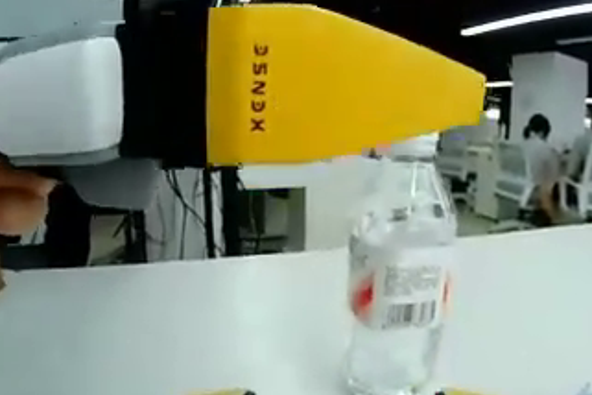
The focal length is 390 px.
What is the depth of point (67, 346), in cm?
27.3
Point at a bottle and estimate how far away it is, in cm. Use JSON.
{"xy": [402, 224], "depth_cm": 20.1}
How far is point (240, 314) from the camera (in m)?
0.374
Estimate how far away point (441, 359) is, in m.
0.306
